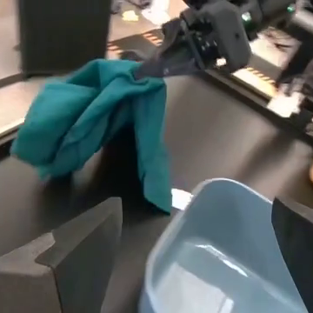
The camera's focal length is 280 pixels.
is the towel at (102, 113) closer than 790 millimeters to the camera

Yes

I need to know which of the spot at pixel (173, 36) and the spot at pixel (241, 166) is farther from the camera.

The spot at pixel (241, 166)

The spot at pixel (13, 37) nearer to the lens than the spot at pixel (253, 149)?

No

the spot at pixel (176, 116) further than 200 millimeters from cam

Yes

